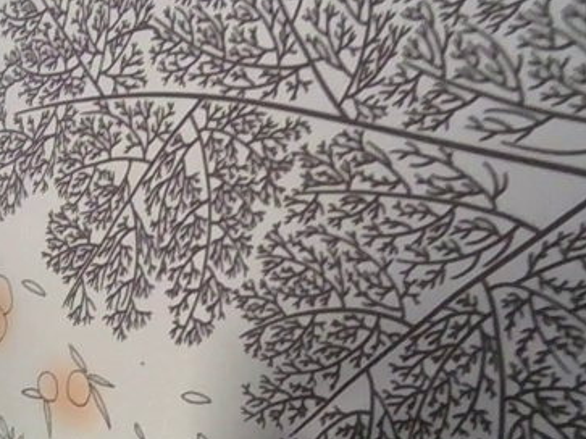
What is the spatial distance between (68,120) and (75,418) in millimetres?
56

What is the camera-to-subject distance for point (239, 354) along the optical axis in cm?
10.5

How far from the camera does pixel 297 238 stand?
10.1 centimetres

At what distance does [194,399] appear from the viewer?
0.356ft

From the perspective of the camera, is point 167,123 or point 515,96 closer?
point 515,96

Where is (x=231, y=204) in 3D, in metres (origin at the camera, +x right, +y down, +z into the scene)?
(-0.010, -0.002, 0.107)

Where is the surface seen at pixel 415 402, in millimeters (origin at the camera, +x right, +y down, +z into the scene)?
(15, 24, 90)

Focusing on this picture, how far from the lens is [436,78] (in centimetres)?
9.2

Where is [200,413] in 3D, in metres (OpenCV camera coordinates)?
(-0.015, 0.031, 0.108)

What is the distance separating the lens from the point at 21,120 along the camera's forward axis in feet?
0.450

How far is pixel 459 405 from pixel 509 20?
0.154 ft

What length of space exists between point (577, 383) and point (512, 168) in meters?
0.026

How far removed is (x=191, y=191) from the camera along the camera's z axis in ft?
0.368

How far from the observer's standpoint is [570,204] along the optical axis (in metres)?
0.082

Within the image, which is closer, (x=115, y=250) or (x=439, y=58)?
(x=439, y=58)

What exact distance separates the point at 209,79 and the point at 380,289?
4.4 cm

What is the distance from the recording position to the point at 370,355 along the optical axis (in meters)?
0.093

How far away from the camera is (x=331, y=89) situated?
0.328 ft

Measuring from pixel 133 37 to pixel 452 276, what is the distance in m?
0.070

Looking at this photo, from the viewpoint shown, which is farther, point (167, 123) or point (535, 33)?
point (167, 123)

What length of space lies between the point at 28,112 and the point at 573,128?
0.332ft
